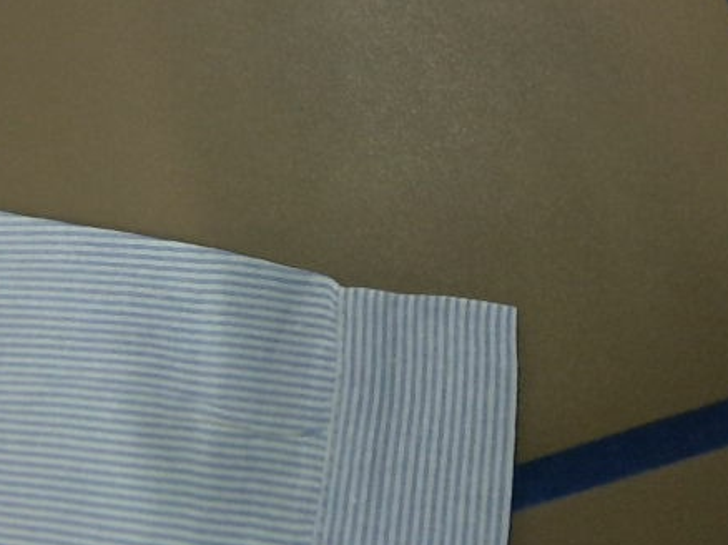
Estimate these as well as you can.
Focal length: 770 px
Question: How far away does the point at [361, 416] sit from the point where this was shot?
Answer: 19.0cm

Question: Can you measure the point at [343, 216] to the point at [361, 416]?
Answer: 5.1cm

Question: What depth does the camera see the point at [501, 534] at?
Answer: 17.9cm

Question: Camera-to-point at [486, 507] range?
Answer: 18.0cm

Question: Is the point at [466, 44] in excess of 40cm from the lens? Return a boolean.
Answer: false

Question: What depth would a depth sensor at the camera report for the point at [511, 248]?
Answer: 19.0cm

